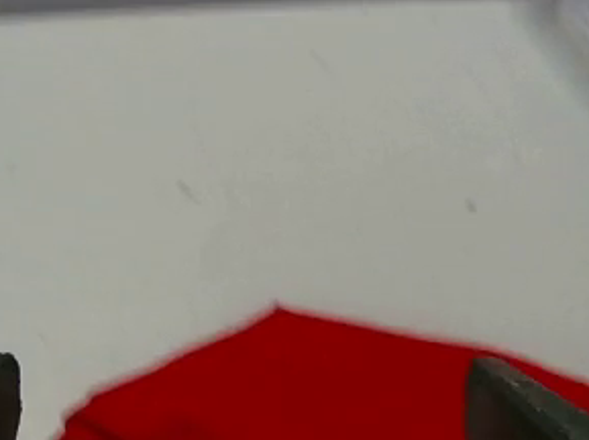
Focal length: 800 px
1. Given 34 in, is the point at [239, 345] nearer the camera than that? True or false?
true
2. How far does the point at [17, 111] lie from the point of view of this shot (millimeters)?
Estimated at 521 mm.
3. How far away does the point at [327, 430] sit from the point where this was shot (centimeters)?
Depth: 43.6 cm.
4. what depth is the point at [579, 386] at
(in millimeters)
The camera is 487 mm from the point at [579, 386].
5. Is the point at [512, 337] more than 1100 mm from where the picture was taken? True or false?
false
